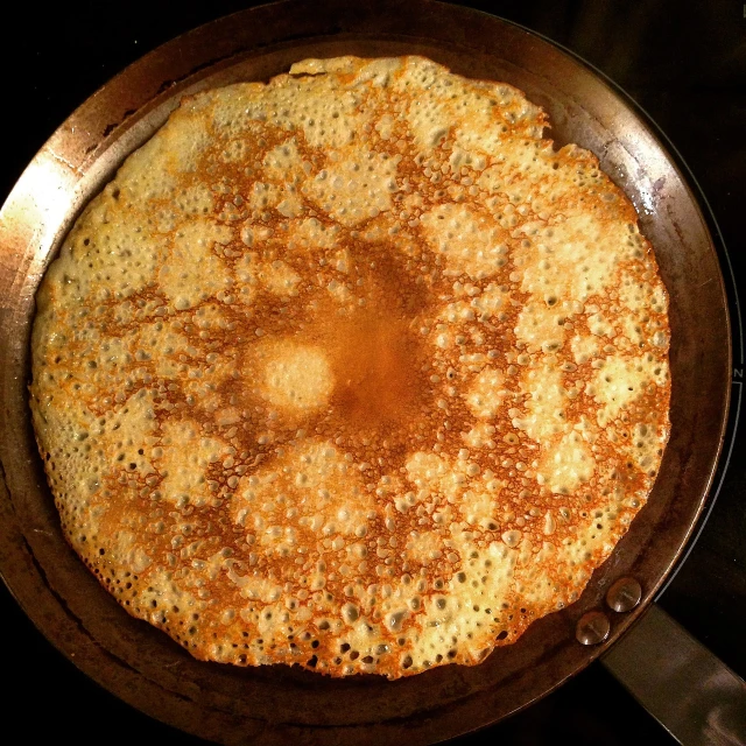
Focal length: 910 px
For my lab report, what is the width of the golden brown crepe located at <353, 370>? (in millimeters) Leave out the unit.
210
